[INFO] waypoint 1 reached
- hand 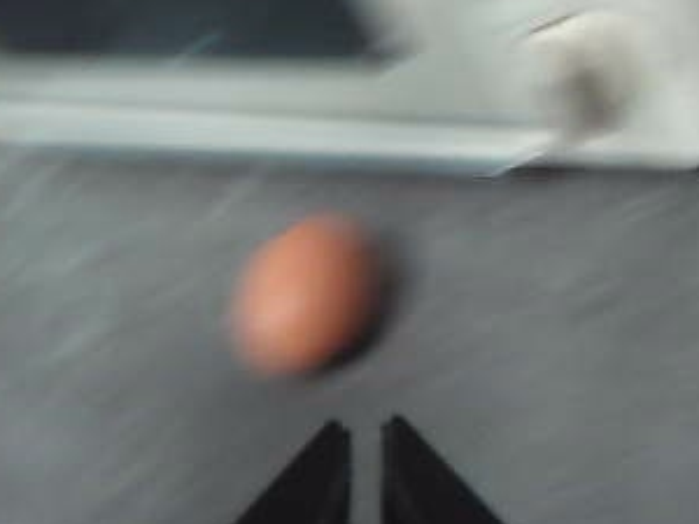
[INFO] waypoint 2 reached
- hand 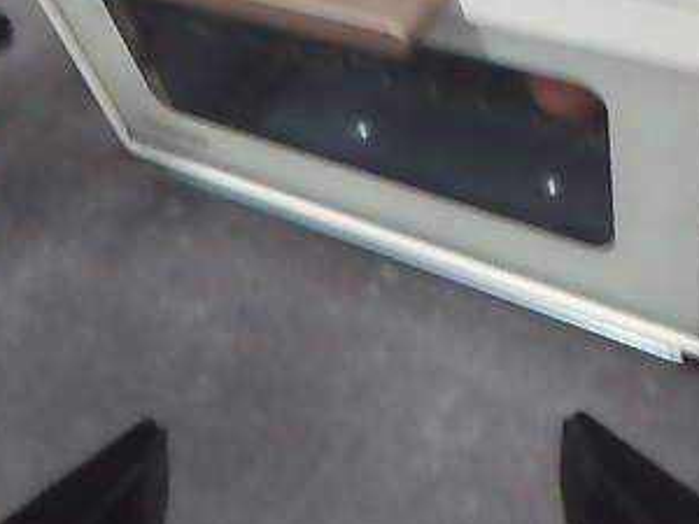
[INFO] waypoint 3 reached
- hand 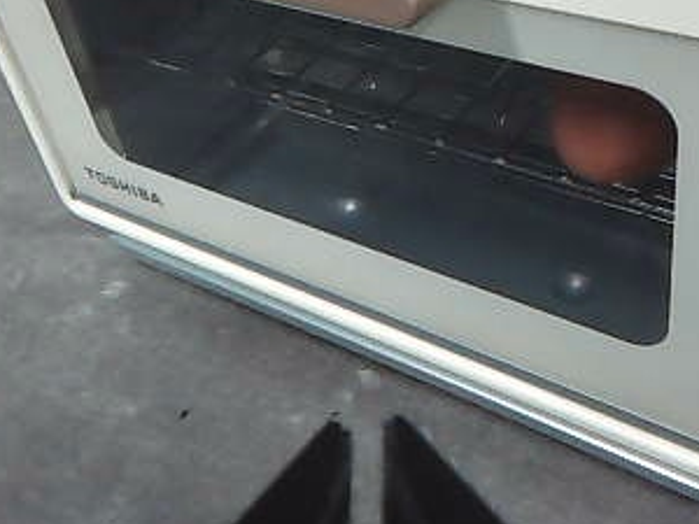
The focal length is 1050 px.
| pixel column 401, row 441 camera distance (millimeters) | 113 |
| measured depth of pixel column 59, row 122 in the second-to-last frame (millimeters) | 592 |
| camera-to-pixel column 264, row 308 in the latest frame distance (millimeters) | 409 |
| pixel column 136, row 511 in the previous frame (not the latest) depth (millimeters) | 109 |
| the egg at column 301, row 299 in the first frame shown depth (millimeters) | 359 |
